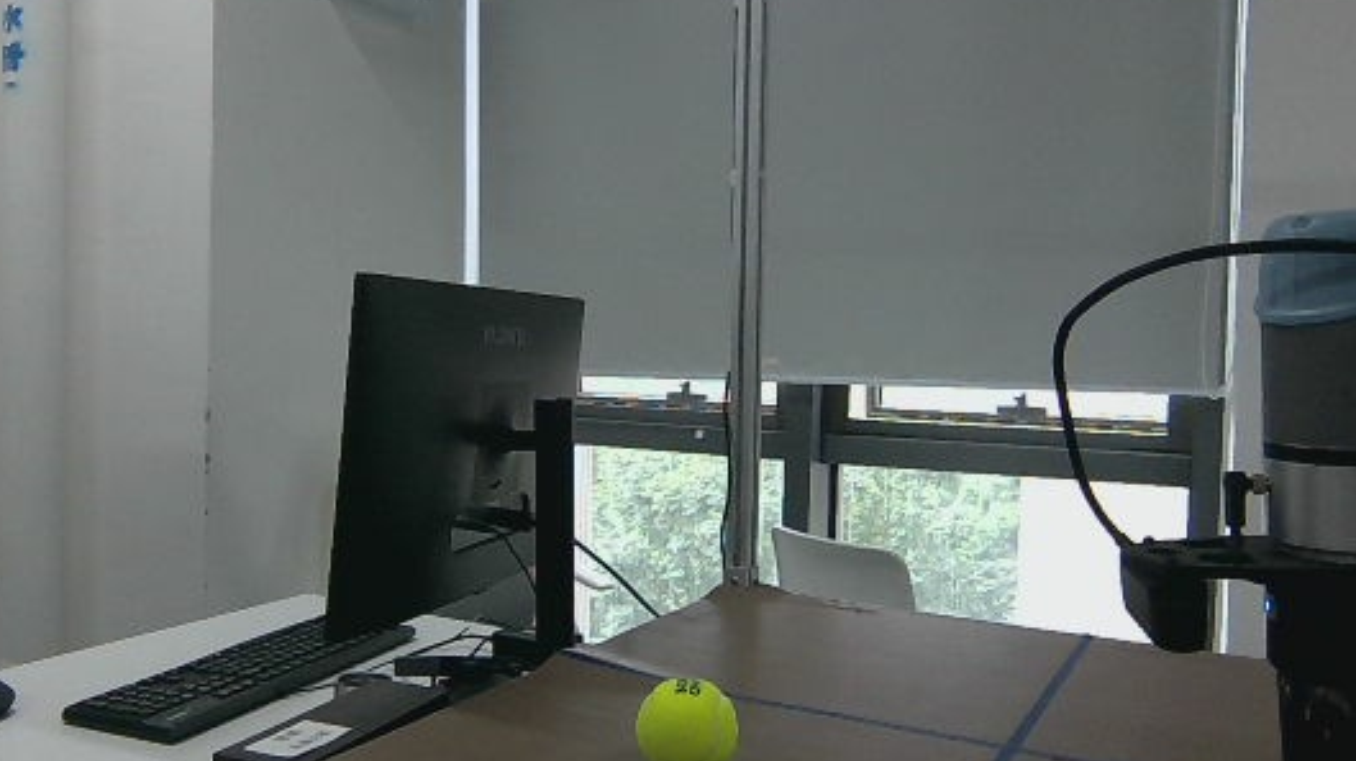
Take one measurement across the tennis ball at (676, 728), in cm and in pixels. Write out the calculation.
Physical size ≈ 6.7 cm
Edges: (636, 728), (736, 728)
Size in pixels = 736 - 636 = 100 px
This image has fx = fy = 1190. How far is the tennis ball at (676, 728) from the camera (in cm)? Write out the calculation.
Depth = focal length * physical size / size in pixels = 1190 * 6.7 / 100 = 79.7 cm
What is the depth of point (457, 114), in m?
3.001
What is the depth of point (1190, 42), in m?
2.297
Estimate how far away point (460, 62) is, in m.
3.001
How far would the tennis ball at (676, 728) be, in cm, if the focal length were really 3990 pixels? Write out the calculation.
Depth = focal length * physical size / size in pixels = 3990 * 6.7 / 100 = 267.3 cm
